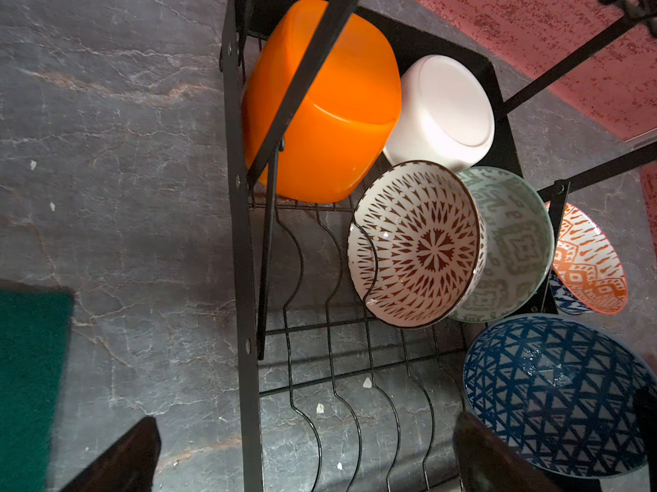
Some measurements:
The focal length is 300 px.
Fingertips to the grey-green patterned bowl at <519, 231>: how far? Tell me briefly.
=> Distance is 24.8 cm.
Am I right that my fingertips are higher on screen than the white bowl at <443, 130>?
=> No.
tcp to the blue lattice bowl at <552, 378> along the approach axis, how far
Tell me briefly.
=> 11.4 cm or so.
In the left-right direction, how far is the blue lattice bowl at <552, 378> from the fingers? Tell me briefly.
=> 20.5 cm to the right or so.
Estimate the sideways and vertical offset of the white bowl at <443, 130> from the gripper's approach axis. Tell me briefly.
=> Shift 11.8 cm to the right and 6.8 cm up.
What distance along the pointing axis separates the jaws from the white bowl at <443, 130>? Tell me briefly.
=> Approximately 20.4 cm.
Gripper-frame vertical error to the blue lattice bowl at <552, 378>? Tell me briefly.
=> Go 10.2 cm down.
